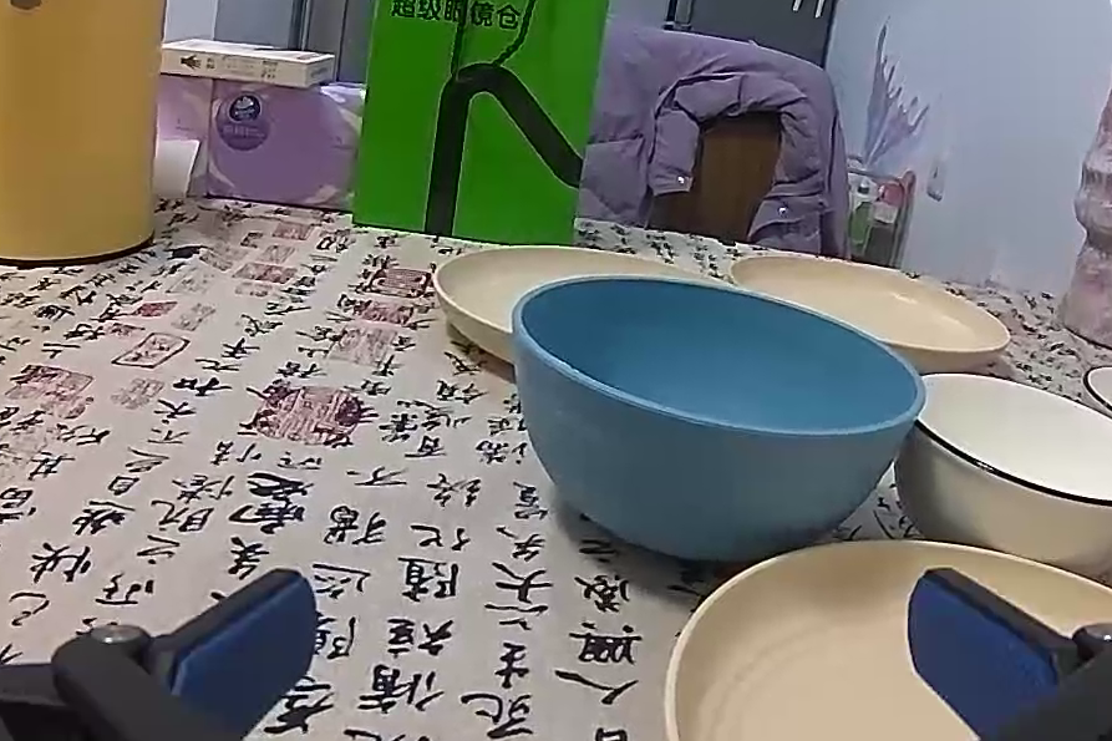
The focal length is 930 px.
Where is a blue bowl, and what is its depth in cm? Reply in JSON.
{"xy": [712, 436], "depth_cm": 27.0}
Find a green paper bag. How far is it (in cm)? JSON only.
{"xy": [488, 69], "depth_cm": 67.8}
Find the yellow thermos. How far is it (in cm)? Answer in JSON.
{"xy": [59, 19], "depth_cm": 45.8}
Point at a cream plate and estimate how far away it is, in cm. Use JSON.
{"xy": [818, 704], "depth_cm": 26.0}
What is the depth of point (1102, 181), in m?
0.727
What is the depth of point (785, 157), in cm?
137.3
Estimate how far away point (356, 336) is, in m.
0.488
